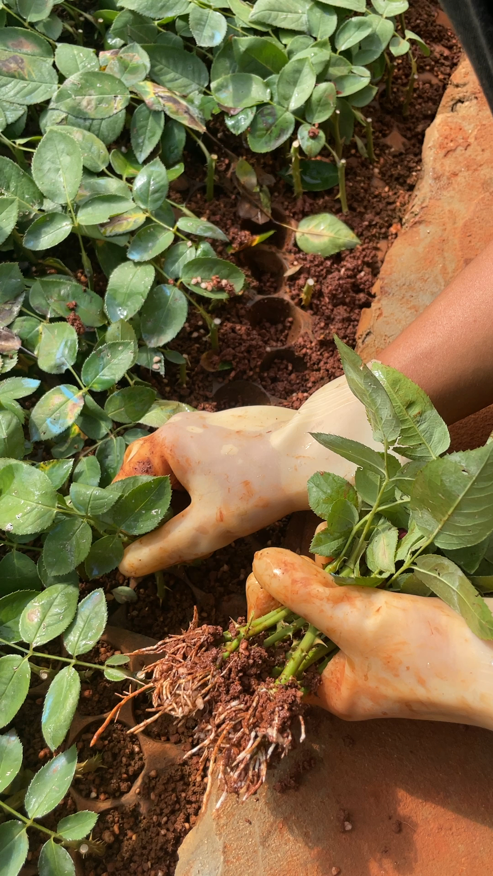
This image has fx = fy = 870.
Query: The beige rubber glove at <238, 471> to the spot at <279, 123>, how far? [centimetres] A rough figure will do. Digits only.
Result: 28
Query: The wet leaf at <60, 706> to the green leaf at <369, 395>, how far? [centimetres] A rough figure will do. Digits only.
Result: 25
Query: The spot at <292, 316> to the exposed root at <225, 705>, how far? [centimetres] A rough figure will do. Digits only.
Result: 31
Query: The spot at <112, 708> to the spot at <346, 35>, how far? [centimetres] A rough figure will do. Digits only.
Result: 51
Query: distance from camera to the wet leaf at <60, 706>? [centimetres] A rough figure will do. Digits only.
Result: 48
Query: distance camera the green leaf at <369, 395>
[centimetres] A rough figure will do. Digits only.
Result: 39
